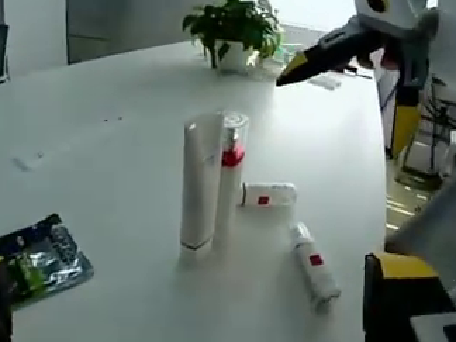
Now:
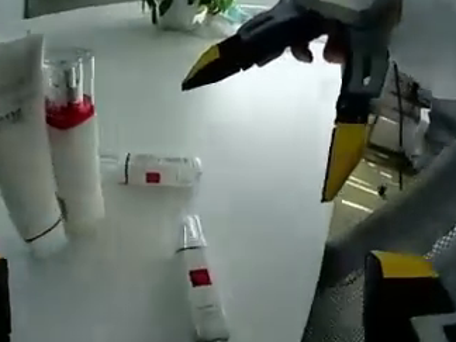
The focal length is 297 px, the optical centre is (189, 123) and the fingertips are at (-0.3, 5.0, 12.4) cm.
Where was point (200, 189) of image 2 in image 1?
[296, 206]
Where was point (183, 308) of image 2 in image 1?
[303, 283]
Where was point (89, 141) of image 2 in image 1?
[239, 174]
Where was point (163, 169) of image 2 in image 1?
[272, 193]
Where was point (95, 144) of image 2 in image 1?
[241, 176]
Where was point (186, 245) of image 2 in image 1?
[299, 243]
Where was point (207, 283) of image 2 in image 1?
[320, 263]
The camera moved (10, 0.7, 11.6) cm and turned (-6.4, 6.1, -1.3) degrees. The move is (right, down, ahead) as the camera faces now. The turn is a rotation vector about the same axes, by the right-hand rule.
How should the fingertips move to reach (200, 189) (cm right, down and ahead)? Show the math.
Match in image 1: (296, 206)
Lens distortion: too large to triangulate
Estimated depth ≈ 33.2 cm
Right of the camera = (x − centre x) × depth / focal length = (200 − 189) × 33.2 / 297 = 1.2 cm
Down from the camera = (y − centre y) × depth / focal length = (189 − 123) × 33.2 / 297 = 7.4 cm
From the fingertips = (right, down, depth) − fingertips = (1.2, 7.4, 33.2) − (-0.3, 5.0, 12.4) = (1.5, 2.4, 20.8) cm
Would closing now pinch that exact spot? no
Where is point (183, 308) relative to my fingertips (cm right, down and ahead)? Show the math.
Match in image 1: (303, 283)
Lens distortion: too large to triangulate
Estimated depth ≈ 20.3 cm
Right of the camera ≈ -0.5 cm
Down from the camera ≈ 14.7 cm
From the fingertips = (right, down, depth) − fingertips = (-0.5, 14.7, 20.3) − (-0.3, 5.0, 12.4) = (-0.2, 9.7, 7.9) cm
Would closing now pinch that exact spot? no
